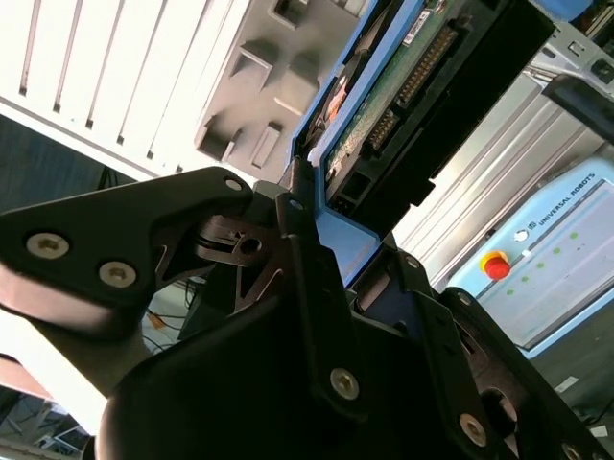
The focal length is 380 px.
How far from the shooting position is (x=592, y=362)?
1.849m

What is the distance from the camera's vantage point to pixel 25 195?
145.3 centimetres

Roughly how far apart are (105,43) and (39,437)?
2.556 metres

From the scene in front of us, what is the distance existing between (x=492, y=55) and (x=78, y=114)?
492mm

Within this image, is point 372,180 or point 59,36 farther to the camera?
point 59,36

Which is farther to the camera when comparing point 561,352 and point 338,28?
point 561,352

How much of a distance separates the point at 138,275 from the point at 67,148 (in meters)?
1.546

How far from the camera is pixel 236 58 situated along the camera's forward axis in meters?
0.381

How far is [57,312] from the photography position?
0.215ft

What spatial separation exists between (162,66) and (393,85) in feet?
1.264

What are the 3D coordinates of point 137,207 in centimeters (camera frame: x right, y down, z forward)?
(-3.9, -0.4, 8.7)

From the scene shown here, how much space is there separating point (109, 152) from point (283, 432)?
1.665ft

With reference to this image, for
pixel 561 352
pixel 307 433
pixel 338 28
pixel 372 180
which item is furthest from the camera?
pixel 561 352

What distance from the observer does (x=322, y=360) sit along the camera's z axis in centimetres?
6.9

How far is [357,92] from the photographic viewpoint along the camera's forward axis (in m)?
0.152

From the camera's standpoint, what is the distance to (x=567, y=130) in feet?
1.461

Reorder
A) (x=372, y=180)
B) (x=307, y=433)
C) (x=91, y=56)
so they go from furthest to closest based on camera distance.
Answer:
1. (x=91, y=56)
2. (x=372, y=180)
3. (x=307, y=433)

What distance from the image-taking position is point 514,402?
97 millimetres

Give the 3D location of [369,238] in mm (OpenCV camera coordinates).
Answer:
(23, 4, 134)

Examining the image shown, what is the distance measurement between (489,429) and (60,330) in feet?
0.275

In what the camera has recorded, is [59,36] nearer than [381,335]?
No

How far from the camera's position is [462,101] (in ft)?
0.377

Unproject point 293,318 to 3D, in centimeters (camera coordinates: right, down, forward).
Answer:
(-0.3, 1.9, 8.1)
